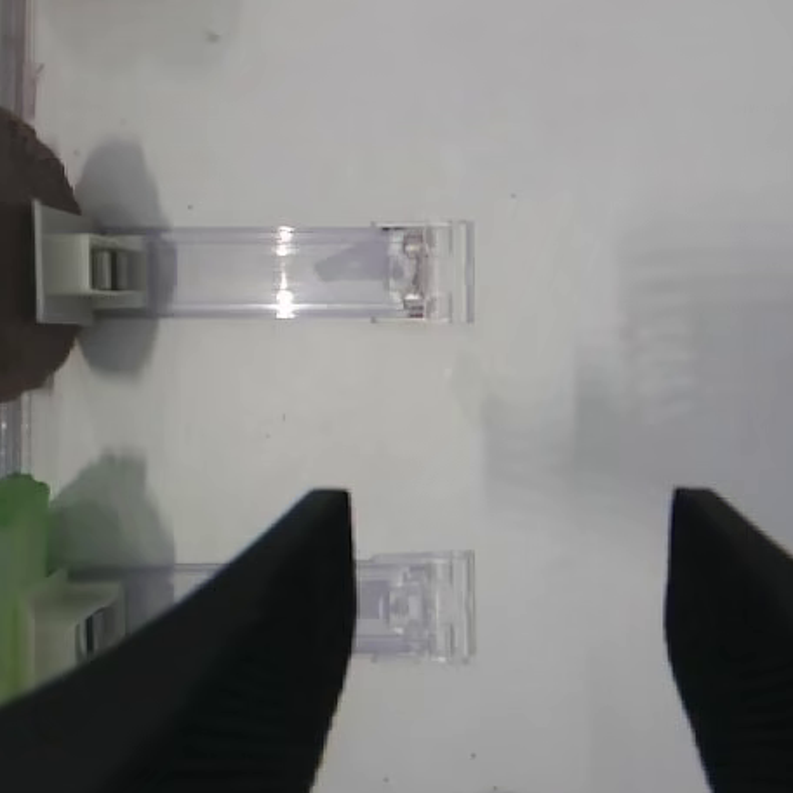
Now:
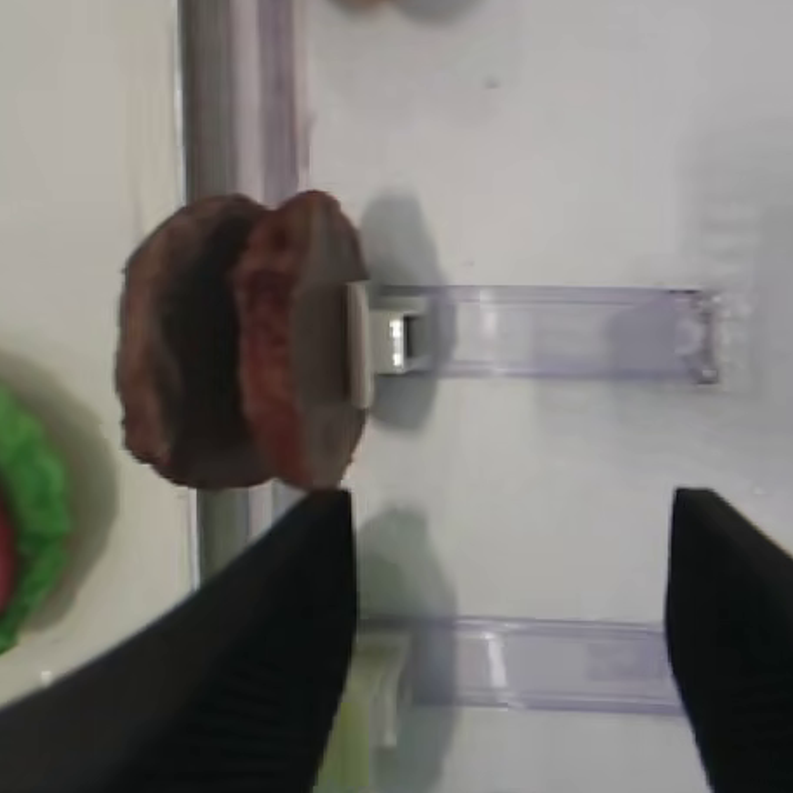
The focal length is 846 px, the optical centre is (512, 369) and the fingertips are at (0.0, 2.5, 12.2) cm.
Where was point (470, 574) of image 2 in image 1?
[192, 519]
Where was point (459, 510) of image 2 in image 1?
[178, 453]
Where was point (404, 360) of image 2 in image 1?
[99, 286]
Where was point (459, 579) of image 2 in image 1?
[179, 525]
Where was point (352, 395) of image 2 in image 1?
[35, 315]
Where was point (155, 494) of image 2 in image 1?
out of view
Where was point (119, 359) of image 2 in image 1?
out of view
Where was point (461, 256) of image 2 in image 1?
[182, 200]
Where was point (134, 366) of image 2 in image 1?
out of view
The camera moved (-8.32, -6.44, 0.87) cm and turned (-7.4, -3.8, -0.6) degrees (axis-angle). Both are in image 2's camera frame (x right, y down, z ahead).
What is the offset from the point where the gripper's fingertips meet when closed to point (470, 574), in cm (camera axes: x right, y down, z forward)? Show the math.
In image 1: (192, 519)
Lens distortion: small
Corrected for the turn = (192, 519) rotated by (7.4, 3.8, 0.6) degrees = (258, 403)
Shift in x = 258 - 470 = -212 px
Pixels from centre = 258 - 512 = -254 px
Depth = (focal length * move right - pixels from centre * move ahead) / shift = (846 * (-8.32) - (-254) * 0.87) / (-212) = (-7038.72 - (-220.98)) / (-212) = -6817.74 / (-212) = 32.2 cm
Right of the camera = (x - centre x) * depth / focal length = (470 - 512) * 32.2 / 846 = -1.6 cm
Down from the camera = (y - centre y) * depth / focal length = (574 - 369) * 32.2 / 846 = 7.8 cm
Offset = (right, down, depth) - fingertips = (-1.6, 7.8, 32.2) - (0.0, 2.5, 12.2) = (-1.6, 5.3, 20.0) cm
Between the fingers? no
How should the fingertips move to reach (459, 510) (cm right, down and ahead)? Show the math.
In image 1: (178, 453)
Lens distortion: small
Corrected for the turn = (178, 453) rotated by (7.4, 3.8, 0.6) degrees = (242, 340)
Shift in x = 242 - 459 = -217 px
Pixels from centre = 242 - 512 = -270 px
Depth = (focal length * move right - pixels from centre * move ahead) / shift = (846 * (-8.32) - (-270) * 0.87) / (-217) = (-7038.72 - (-234.9)) / (-217) = -6803.82 / (-217) = 31.4 cm
Right of the camera = (x - centre x) * depth / focal length = (459 - 512) * 31.4 / 846 = -2.0 cm
Down from the camera = (y - centre y) * depth / focal length = (510 - 369) * 31.4 / 846 = 5.2 cm
Offset = (right, down, depth) - fingertips = (-2.0, 5.2, 31.4) - (0.0, 2.5, 12.2) = (-2.0, 2.7, 19.2) cm
Between the fingers? no
